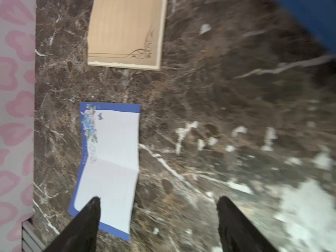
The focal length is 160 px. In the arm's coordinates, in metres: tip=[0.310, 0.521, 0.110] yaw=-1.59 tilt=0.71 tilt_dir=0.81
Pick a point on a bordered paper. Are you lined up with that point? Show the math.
Bordered paper: at (114, 158)
Going straight down, the gripper lands at: (207, 163)
Gap right in the picture ≈ -0.137 m
Gap up in the picture ≈ -0.014 m, after correcting for the viewing angle (in raw pixels, the point is above the landing spot)
Picture right, in the arm's axes = (cos(yaw), sin(yaw)) = (cos(-1.59), sin(-1.59)) = (-0.019, -1.000)
Picture up, in the arm's axes = (-sin(yaw), cos(yaw)) = (1.000, -0.019)
Move = gap right × picture right + gap up × picture up = -0.137 × (-0.019, -1.000) + (-0.014) × (1.000, -0.019) = (-0.011, 0.137) m
New position = tip + move = (0.310, 0.521) + (-0.011, 0.137) = (0.299, 0.658) m
Distance to move = √((-0.011)² + 0.137²) = 0.137 m
Lined up (within 0.02 m)? 0.137 ≥ 0.02, so no
